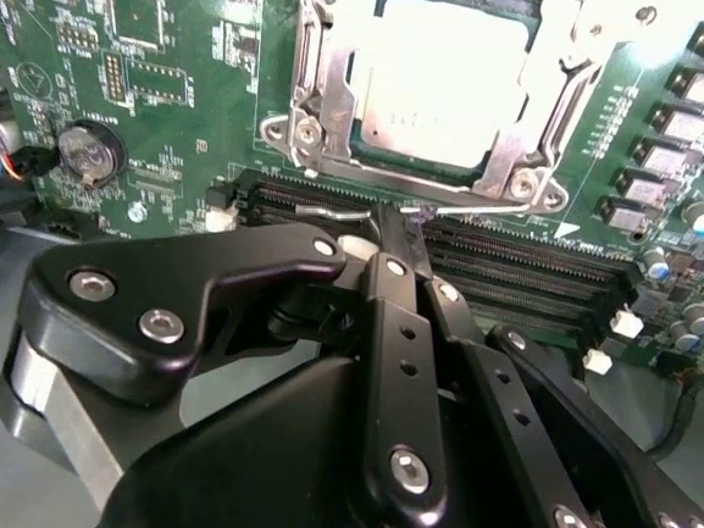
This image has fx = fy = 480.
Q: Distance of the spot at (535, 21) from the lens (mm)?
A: 123
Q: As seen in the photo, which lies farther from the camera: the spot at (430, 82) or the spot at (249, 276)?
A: spot at (430, 82)
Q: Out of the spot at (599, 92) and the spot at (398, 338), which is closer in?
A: spot at (398, 338)
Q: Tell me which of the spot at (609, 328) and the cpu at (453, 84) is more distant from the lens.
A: spot at (609, 328)
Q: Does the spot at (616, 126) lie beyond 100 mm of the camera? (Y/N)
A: Y
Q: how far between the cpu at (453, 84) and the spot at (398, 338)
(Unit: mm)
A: 81
